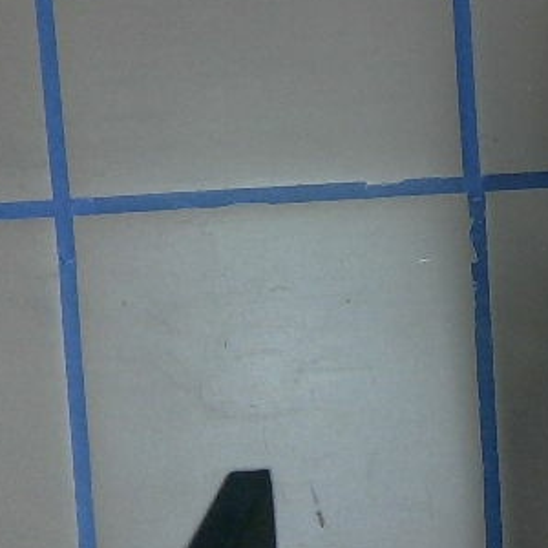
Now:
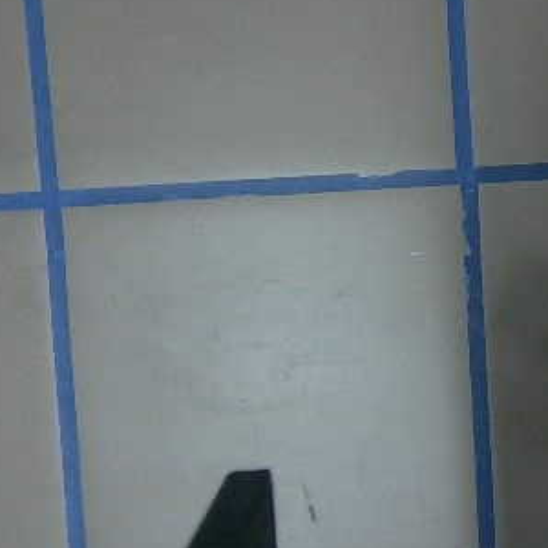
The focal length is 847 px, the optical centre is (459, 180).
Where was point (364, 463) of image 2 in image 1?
[372, 469]
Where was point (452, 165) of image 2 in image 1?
[459, 173]
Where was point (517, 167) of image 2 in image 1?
[524, 174]
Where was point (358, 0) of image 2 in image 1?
[366, 10]
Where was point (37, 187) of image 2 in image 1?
[48, 195]
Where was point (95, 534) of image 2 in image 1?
[106, 539]
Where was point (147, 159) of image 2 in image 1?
[157, 168]
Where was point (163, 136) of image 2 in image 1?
[173, 145]
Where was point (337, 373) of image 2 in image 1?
[345, 380]
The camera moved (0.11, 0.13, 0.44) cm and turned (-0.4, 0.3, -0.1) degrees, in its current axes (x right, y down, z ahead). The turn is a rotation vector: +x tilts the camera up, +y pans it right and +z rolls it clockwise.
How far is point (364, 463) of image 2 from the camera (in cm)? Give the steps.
In image 1: (372, 469)
Lens distortion: small
Without the rotation = (372, 469) rotated by (0.4, -0.3, 0.1) degrees = (367, 462)
Disparity in x = 367 - 364 = 3 px, too small to triangulate
Depth ≈ 49.9 cm
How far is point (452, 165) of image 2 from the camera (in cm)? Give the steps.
In image 1: (459, 173)
Lens distortion: small
Without the rotation = (459, 173) rotated by (0.4, -0.3, 0.1) degrees = (455, 167)
Disparity in x = 455 - 452 = 3 px, too small to triangulate
Depth ≈ 49.1 cm
